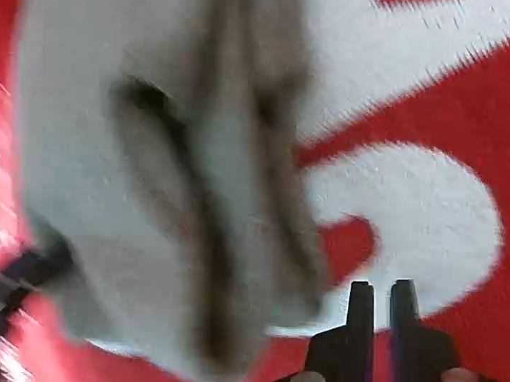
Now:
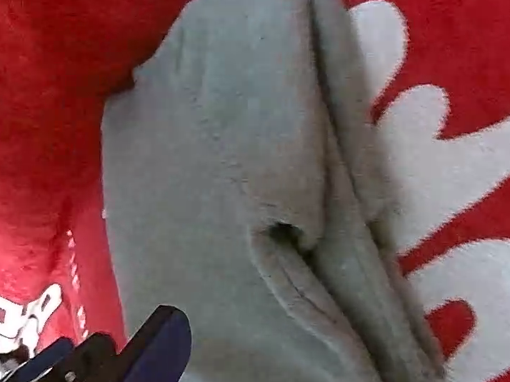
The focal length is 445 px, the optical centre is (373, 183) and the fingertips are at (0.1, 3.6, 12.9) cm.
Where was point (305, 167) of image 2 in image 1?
[187, 16]
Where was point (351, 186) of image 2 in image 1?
[244, 45]
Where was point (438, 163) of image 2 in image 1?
[369, 34]
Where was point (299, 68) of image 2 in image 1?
out of view
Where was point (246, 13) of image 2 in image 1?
out of view
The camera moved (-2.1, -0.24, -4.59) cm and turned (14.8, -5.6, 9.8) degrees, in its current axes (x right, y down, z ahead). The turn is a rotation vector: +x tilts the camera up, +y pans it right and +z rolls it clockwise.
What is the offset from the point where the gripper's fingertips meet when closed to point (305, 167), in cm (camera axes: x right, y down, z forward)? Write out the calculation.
Match in image 1: (187, 16)
Lens distortion: too large to triangulate
Depth: about 17.6 cm
Right of the camera = (x - centre x) * depth / focal length = (305 - 373) * 17.6 / 445 = -2.7 cm
Down from the camera = (y - centre y) * depth / focal length = (167 - 183) * 17.6 / 445 = -0.6 cm
From the fingertips = (right, down, depth) - fingertips = (-2.7, -0.6, 17.6) - (0.1, 3.6, 12.9) = (-2.8, -4.2, 4.7) cm
If I closed now, would that point be between the fingertips? no
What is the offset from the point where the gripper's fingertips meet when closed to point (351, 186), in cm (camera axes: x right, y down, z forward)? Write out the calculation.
Match in image 1: (244, 45)
Lens distortion: too large to triangulate
Depth: about 18.5 cm
Right of the camera = (x - centre x) * depth / focal length = (351 - 373) * 18.5 / 445 = -0.9 cm
Down from the camera = (y - centre y) * depth / focal length = (186 - 183) * 18.5 / 445 = 0.1 cm
From the fingertips = (right, down, depth) - fingertips = (-0.9, 0.1, 18.5) - (0.1, 3.6, 12.9) = (-1.0, -3.5, 5.6) cm
If I closed now, would that point be between the fingertips? no
